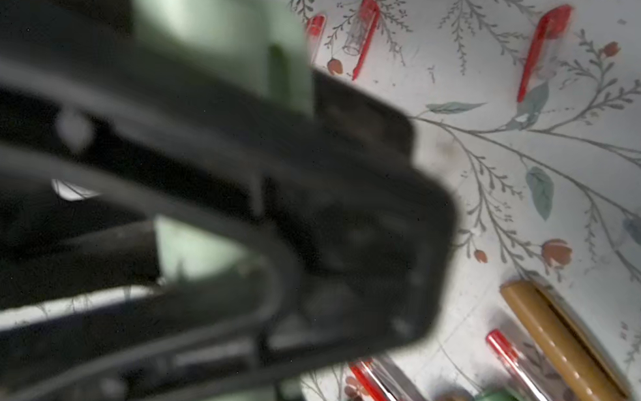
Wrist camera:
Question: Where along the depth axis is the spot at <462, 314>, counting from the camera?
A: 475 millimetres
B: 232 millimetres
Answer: B

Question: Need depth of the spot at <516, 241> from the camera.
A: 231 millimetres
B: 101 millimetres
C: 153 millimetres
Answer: A

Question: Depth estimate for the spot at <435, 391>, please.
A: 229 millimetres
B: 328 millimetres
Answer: A

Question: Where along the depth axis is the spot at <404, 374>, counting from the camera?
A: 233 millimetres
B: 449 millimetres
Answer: A

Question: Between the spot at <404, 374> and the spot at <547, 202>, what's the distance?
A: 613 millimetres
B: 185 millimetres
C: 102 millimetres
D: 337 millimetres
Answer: C

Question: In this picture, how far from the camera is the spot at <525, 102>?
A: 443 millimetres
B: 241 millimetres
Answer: B

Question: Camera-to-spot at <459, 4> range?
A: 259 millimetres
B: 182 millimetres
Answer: A

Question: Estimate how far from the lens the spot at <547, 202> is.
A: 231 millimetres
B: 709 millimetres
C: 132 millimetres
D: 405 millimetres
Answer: A

